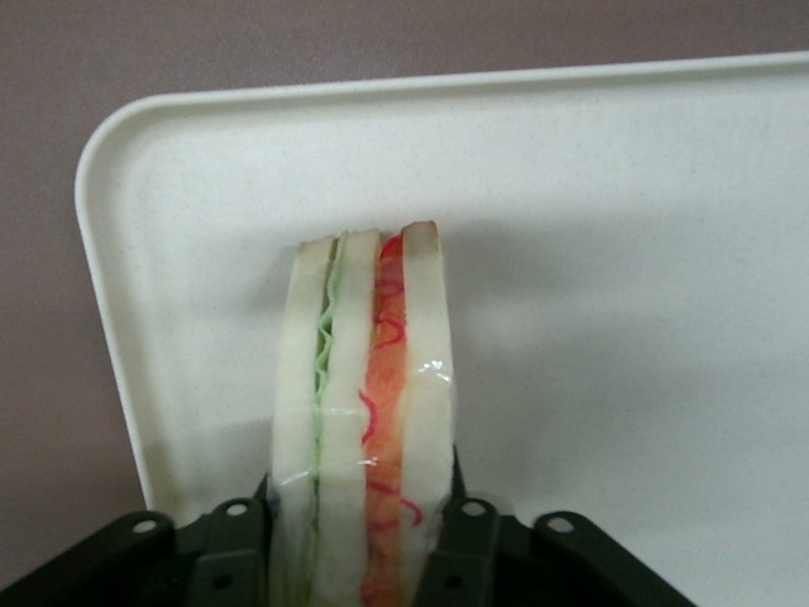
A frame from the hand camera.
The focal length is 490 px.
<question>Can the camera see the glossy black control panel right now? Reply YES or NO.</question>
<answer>NO</answer>
